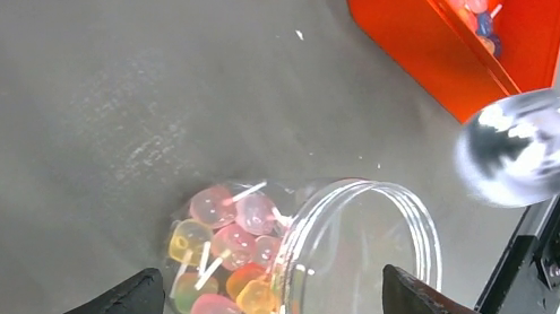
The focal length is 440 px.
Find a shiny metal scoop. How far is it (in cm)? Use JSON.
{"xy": [523, 147], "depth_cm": 25.2}
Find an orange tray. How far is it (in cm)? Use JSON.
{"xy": [399, 6], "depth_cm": 26.2}
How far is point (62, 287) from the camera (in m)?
0.189
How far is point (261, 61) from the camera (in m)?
0.245
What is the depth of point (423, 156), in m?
0.347
